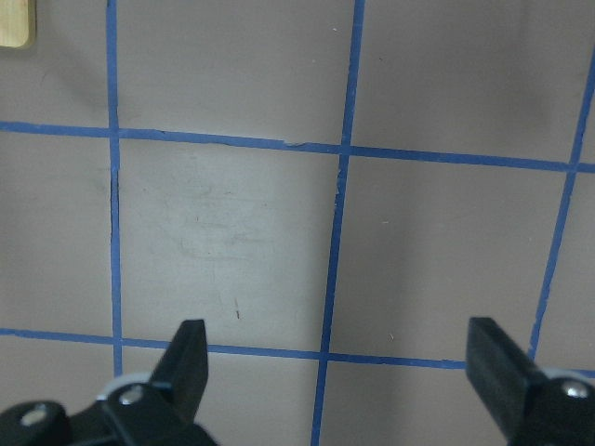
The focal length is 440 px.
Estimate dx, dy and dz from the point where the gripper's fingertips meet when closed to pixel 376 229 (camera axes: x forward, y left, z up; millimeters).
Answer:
(313, -65, 29)

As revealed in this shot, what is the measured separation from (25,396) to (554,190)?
25.69 inches

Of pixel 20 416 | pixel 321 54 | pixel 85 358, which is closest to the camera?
pixel 20 416

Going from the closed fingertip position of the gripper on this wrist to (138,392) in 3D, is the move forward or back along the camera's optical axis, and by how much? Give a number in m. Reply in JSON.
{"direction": "back", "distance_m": 0.059}

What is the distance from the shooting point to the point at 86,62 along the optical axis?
435mm

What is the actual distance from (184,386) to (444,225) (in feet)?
1.31

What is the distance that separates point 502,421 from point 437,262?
375mm

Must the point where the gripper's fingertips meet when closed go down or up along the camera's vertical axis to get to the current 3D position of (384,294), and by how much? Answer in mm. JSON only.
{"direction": "down", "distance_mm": 43}

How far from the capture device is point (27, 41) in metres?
0.42

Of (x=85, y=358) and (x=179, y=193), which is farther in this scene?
(x=85, y=358)

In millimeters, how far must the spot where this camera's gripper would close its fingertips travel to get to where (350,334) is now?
355

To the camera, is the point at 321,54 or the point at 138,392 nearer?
the point at 138,392

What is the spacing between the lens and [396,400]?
0.52 metres

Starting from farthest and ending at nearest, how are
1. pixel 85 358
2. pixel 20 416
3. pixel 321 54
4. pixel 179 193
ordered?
1. pixel 85 358
2. pixel 179 193
3. pixel 321 54
4. pixel 20 416

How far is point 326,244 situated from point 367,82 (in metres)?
0.17

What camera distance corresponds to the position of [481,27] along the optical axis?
426mm

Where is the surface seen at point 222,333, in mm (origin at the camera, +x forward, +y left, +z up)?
(501, 95, -129)

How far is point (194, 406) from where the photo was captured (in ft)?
0.42

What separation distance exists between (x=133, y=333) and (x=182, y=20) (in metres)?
0.34

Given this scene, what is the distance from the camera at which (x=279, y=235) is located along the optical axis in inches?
18.67

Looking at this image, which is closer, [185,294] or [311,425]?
[185,294]

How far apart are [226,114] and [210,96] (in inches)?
0.94

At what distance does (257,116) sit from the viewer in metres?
0.45

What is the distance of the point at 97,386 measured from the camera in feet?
1.70

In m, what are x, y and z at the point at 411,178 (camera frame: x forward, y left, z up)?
(0.460, -0.112, 0.045)

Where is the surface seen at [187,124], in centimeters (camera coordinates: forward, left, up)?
(44.8, 12.1, 10.1)

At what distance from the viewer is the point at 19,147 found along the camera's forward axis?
0.45 m
